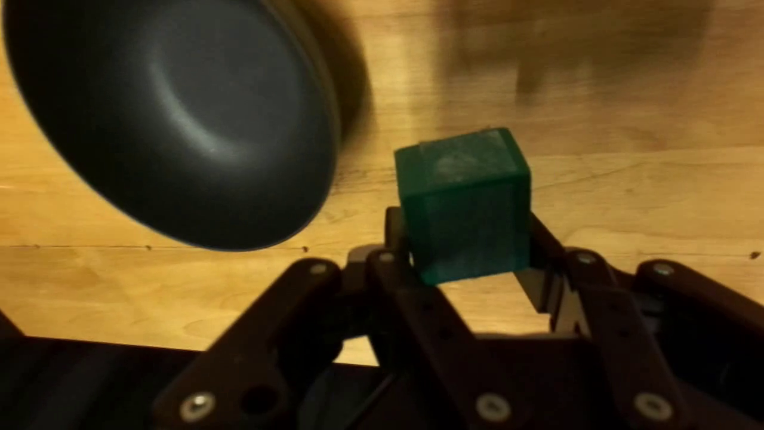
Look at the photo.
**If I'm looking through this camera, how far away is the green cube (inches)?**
5.3 inches

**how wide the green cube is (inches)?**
1.5 inches

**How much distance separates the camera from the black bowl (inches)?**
11.3 inches

